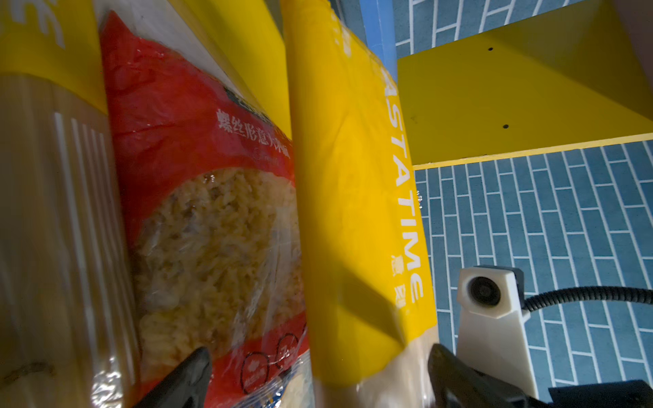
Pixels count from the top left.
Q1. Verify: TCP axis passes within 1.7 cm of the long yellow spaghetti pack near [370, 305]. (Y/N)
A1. N

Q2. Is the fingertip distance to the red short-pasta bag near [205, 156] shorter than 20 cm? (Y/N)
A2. Y

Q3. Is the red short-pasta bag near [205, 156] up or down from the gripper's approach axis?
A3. up

